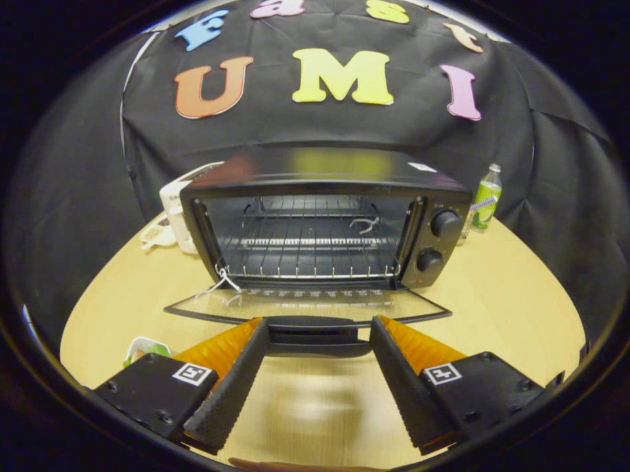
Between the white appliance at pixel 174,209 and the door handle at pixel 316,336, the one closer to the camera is the door handle.
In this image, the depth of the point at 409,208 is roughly 21.7 centimetres.
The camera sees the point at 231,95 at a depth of 51.0 centimetres.
